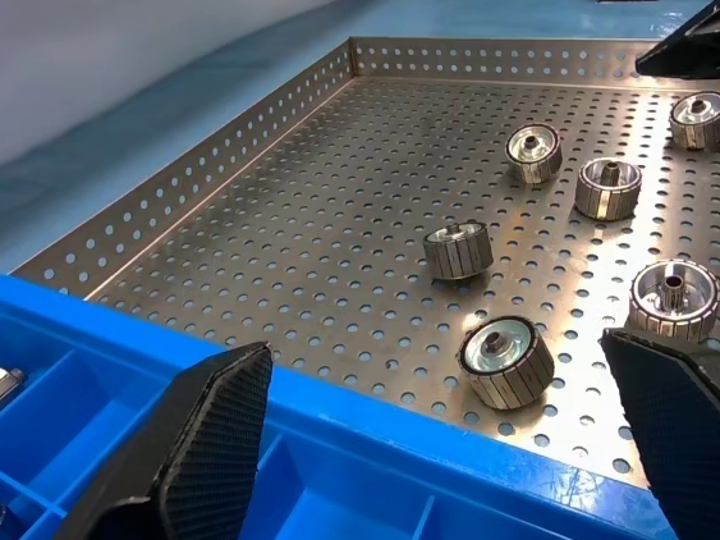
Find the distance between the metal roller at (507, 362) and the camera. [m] ~0.207 m
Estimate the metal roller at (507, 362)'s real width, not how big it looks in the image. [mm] ~35 mm
